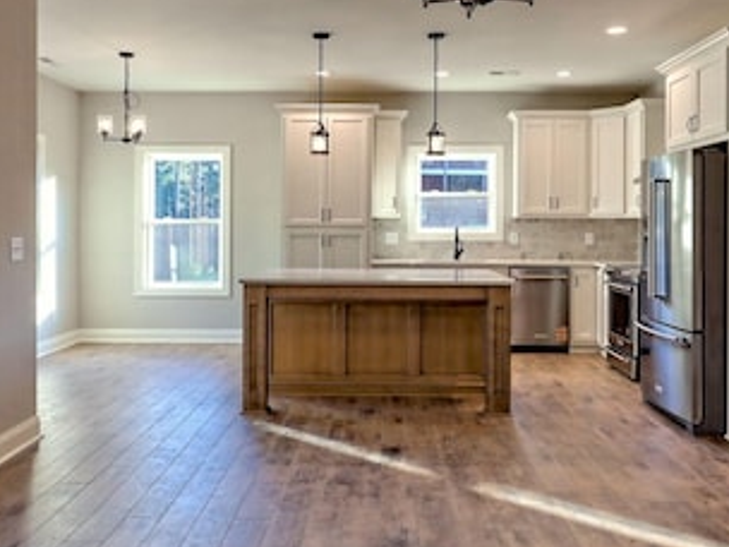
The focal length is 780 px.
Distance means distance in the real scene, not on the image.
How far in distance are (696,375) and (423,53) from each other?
320 cm

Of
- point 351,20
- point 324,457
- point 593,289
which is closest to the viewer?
point 324,457

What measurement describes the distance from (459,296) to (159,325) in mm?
4123

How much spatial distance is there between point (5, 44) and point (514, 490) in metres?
3.47

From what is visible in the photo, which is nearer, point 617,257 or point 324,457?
point 324,457

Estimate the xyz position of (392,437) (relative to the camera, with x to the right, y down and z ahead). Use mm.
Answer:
(166, 962, 4655)

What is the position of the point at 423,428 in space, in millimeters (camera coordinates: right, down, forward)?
(368, 951, 4881)

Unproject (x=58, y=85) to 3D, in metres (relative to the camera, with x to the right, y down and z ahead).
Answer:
(-3.04, -1.88, 7.71)

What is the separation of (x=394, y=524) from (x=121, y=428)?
7.38ft

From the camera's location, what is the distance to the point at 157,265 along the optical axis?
27.4ft

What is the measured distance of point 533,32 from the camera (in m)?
5.51

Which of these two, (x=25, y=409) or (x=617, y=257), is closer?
(x=25, y=409)

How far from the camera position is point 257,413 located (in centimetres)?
525

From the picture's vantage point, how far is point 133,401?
18.3 ft

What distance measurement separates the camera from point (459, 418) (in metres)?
5.13

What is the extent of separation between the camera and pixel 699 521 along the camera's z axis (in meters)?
3.34

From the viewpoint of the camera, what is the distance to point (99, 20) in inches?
208

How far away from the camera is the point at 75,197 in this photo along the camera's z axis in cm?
818

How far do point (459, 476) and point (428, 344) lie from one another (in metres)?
1.68

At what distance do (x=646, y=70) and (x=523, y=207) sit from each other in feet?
5.76

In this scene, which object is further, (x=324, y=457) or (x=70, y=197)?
(x=70, y=197)

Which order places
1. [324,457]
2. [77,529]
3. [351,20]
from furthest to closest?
[351,20]
[324,457]
[77,529]

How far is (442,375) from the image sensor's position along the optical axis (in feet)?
18.2
